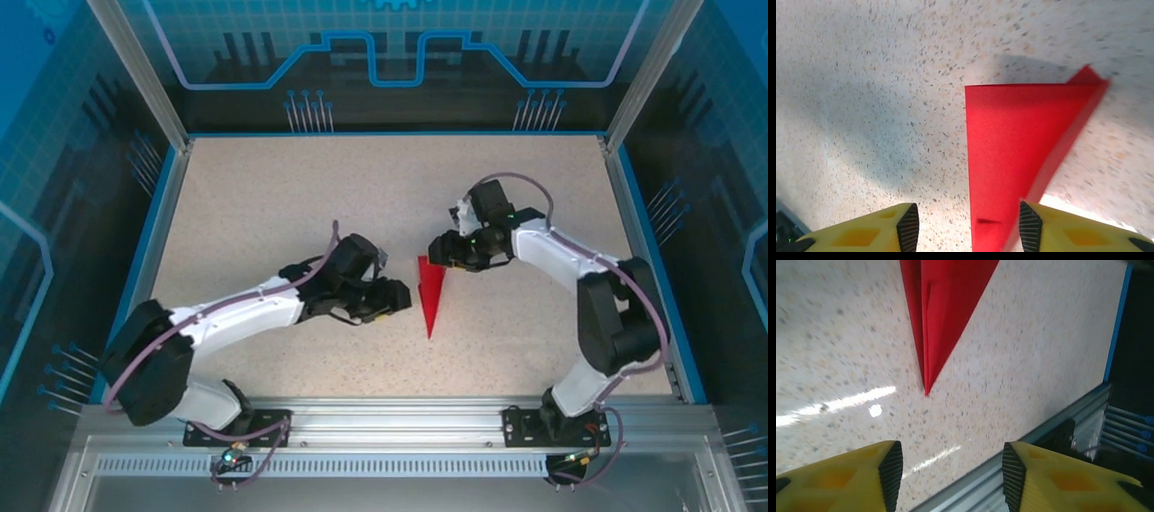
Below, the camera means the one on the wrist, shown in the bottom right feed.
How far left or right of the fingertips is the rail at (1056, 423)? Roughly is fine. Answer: 18 cm right.
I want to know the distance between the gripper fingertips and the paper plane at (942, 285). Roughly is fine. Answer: ~14 cm.
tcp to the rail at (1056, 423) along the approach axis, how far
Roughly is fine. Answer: ~27 cm.
